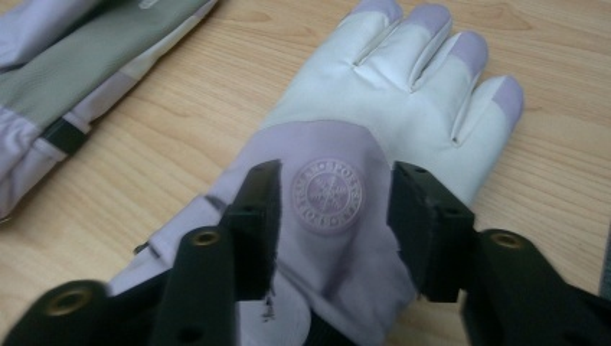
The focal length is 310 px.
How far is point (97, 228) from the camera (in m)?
0.17
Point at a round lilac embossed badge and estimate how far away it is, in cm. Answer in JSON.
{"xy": [327, 183], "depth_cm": 10.7}
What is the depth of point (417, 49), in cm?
14.6
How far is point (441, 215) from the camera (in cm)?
6.7
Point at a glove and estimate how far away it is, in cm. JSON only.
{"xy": [382, 104], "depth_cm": 13.0}
